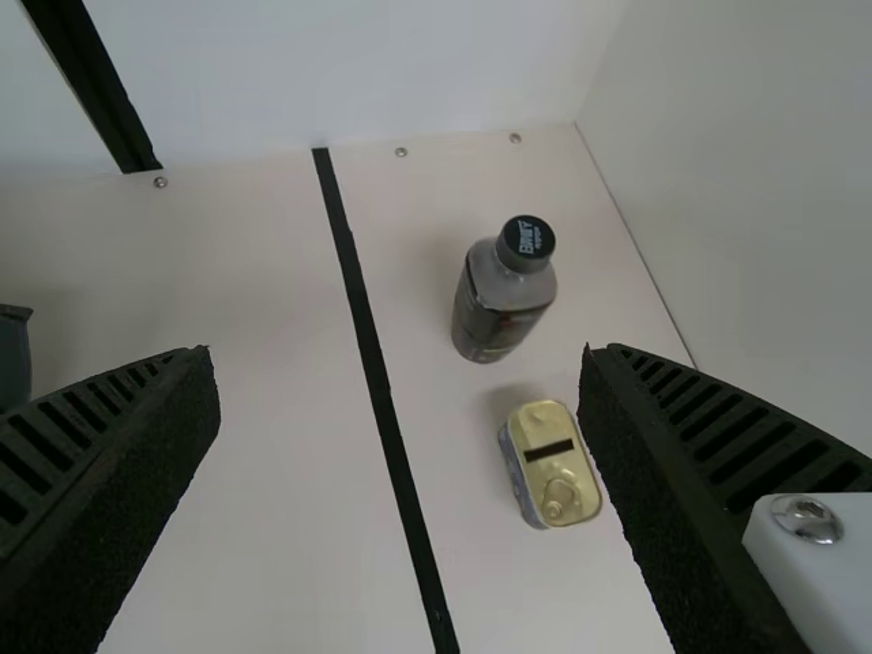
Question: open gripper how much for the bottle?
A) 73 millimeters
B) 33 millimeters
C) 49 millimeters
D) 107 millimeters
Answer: A

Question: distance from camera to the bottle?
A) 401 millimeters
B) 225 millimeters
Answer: A

